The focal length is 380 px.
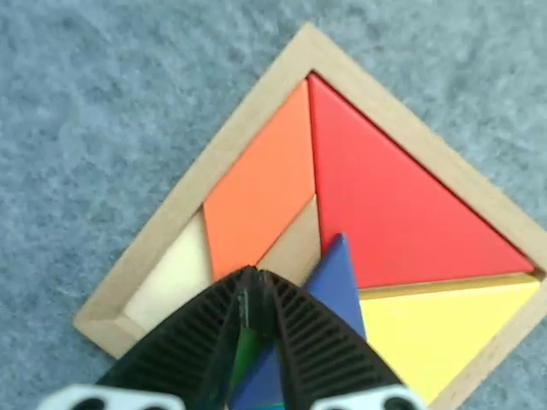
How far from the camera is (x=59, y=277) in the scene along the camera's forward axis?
13.4 centimetres

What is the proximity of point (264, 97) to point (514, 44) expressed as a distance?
0.267ft

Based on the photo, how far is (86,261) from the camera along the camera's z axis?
0.437ft

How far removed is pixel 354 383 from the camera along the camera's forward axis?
0.264 ft

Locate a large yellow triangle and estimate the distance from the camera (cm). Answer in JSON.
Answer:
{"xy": [436, 329], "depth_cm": 12.5}

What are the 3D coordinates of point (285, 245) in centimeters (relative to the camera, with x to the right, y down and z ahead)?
(0.4, 1.3, 12.1)

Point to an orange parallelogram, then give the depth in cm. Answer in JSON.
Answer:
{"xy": [260, 193], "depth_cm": 11.9}

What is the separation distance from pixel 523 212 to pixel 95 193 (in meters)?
0.138

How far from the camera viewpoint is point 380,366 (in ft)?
0.273

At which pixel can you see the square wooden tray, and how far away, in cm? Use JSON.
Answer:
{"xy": [197, 183], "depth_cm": 12.0}

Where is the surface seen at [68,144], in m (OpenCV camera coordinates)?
(-0.066, -0.020, 0.127)

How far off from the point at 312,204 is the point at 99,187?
0.070 m

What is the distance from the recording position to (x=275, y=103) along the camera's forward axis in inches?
4.56

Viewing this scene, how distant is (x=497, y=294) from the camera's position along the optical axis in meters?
0.123

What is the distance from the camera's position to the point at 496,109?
0.405 feet

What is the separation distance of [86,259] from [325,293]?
0.081 metres

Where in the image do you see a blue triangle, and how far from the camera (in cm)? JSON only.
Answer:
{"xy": [339, 277], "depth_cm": 11.5}

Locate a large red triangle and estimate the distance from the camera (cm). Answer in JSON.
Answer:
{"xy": [393, 206], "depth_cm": 11.9}

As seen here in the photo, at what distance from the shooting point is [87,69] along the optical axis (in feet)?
0.405
